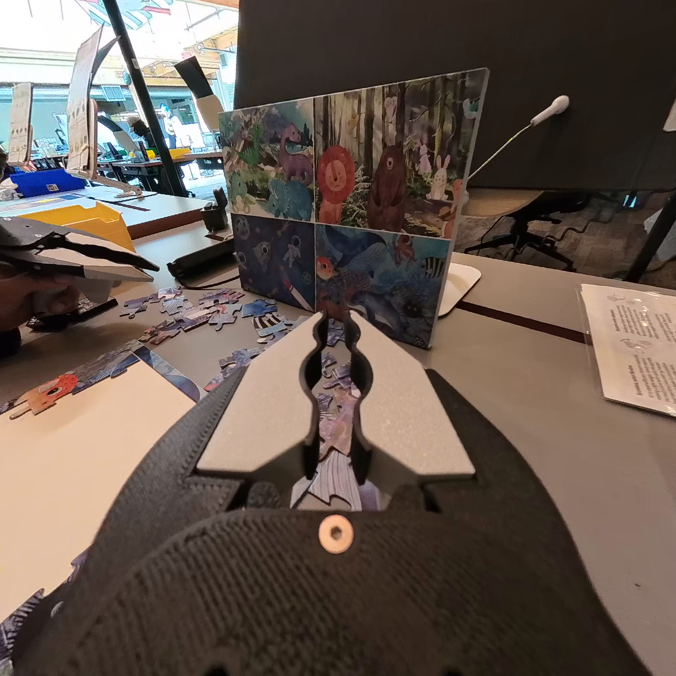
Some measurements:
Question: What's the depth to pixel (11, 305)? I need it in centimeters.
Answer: 32.7 centimeters.

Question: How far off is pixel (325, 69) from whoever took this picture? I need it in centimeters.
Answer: 30.0 centimeters.

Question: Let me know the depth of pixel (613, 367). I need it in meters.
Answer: 0.254 meters.

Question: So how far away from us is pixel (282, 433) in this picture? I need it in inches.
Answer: 2.8 inches.

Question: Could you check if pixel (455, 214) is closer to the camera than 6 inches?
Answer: Nope.

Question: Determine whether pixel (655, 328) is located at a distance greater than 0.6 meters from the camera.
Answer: Nope.

